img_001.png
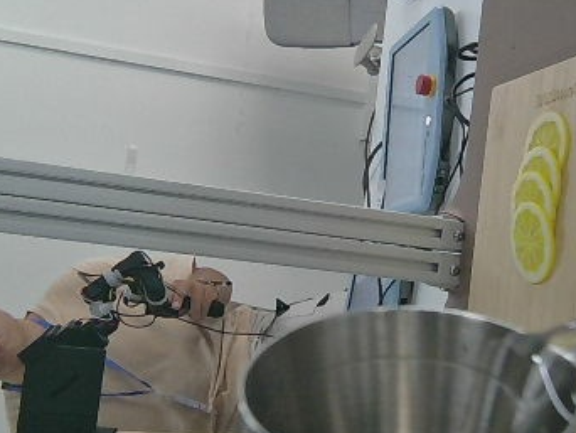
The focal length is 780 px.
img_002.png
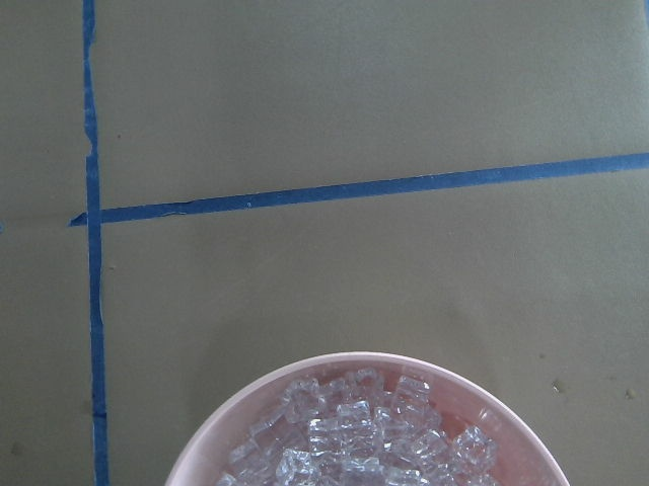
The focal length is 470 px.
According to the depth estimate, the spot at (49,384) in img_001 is 126 cm from the camera.
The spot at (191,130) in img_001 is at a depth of 267 cm.
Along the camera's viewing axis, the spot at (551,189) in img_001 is 54 cm out.
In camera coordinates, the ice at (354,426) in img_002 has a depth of 27 cm.
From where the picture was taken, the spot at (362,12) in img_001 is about 228 cm away.
